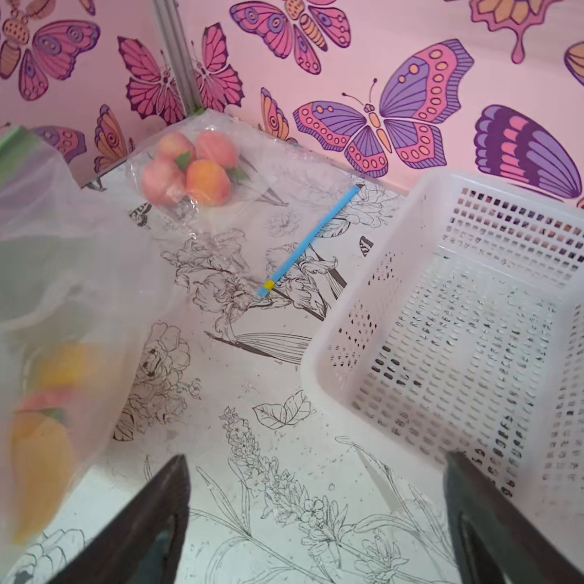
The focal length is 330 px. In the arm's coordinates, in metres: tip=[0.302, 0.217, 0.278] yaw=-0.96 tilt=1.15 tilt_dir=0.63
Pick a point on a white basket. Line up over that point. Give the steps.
White basket: at (487, 345)
Where the gripper would land: (327, 542)
Gap right in the image ≈ 0.199 m
Gap up in the image ≈ 0.184 m
Image right, in the arm's axes = (cos(yaw), sin(yaw)) = (cos(-0.96), sin(-0.96)) = (0.574, -0.819)
Image up, in the arm's axes = (-sin(yaw), cos(yaw)) = (0.819, 0.574)
Move = gap right · image right + gap up · image up = 0.199 · (0.574, -0.819) + 0.184 · (0.819, 0.574) = (0.265, -0.057) m
Goal = tip + move = (0.302, 0.217) + (0.265, -0.057) = (0.567, 0.160) m
Length of the move = √(0.265² + (-0.057)²) = 0.271 m
Lined up already (within 0.02 m)? 0.271 ≥ 0.02, so no
